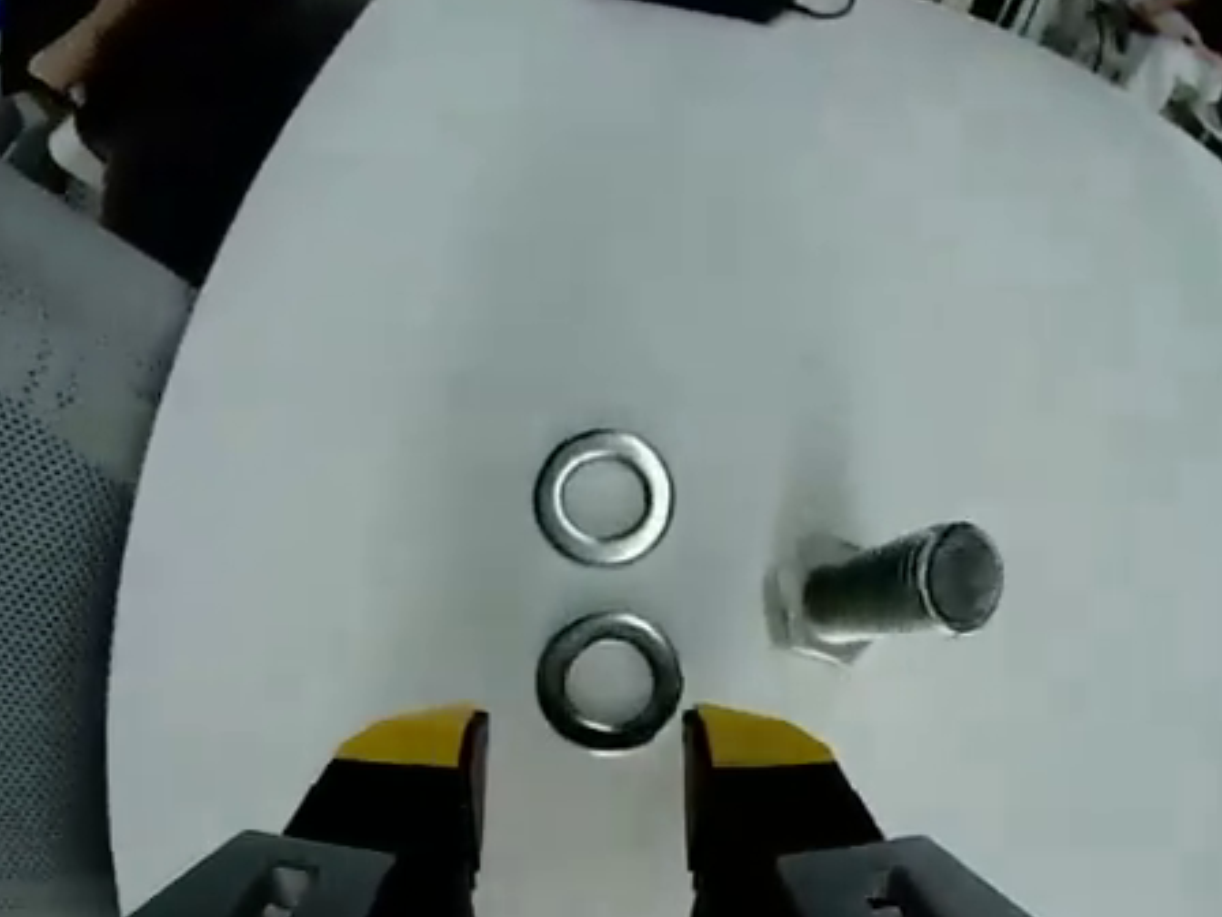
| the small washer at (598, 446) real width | 4 cm |
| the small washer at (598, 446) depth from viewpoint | 15 cm |
